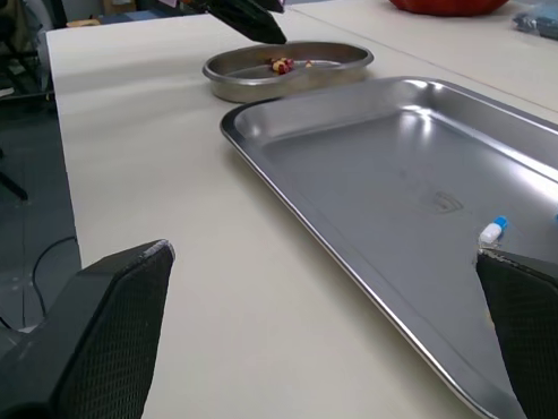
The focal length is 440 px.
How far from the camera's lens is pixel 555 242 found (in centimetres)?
23.4

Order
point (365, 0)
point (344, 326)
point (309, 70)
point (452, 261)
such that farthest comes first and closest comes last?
point (365, 0) → point (309, 70) → point (452, 261) → point (344, 326)

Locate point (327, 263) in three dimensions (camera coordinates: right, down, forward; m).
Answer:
(0.025, 0.028, 0.228)

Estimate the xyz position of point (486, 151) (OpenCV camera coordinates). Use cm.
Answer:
(15.5, -4.3, 32.6)

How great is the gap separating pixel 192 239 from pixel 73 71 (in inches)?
14.56

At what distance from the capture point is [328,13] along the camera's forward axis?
78.5 centimetres

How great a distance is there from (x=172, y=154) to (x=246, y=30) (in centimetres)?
18.4

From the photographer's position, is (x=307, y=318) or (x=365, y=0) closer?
(x=307, y=318)

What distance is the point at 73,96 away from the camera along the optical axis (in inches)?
17.73

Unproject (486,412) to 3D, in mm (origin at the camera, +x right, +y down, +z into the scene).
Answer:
(65, 64, 134)

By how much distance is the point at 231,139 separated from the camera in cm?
30.3

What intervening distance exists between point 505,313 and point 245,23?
1.375ft

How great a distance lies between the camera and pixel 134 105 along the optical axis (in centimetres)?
42.6

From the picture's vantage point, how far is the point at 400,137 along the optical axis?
0.348 metres

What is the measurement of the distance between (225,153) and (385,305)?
7.86 inches

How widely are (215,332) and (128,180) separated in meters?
0.159

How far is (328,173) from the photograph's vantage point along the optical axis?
30.5cm

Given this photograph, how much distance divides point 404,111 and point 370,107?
0.032 meters

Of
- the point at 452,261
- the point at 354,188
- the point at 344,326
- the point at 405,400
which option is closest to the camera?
the point at 405,400

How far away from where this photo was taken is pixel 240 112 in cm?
33.5

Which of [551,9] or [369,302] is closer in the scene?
[369,302]

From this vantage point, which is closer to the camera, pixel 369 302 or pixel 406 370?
pixel 406 370

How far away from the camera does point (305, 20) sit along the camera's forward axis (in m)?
0.737
